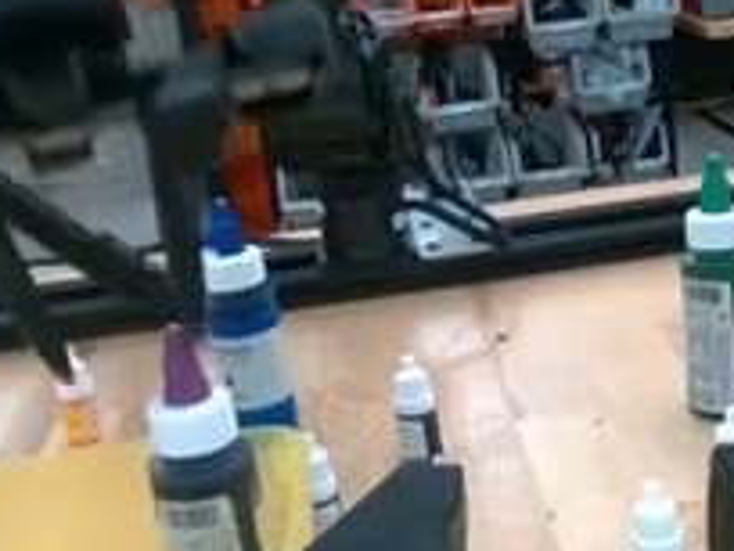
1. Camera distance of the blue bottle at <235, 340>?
22.0 inches.
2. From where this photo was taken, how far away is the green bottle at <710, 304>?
19.7 inches.
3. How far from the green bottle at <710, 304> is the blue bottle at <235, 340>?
8.7 inches.
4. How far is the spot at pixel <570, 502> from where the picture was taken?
18.4 inches.
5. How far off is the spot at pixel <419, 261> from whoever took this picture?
29.8 inches.
